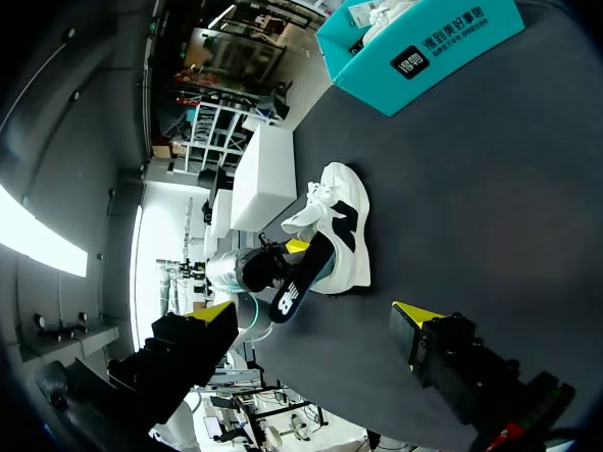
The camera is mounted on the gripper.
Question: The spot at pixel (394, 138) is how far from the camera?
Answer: Approx. 0.37 metres

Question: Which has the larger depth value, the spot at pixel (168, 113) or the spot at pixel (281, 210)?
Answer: The spot at pixel (168, 113)

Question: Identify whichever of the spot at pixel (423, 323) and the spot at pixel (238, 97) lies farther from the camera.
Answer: The spot at pixel (238, 97)

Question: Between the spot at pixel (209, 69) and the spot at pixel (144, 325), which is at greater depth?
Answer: The spot at pixel (144, 325)

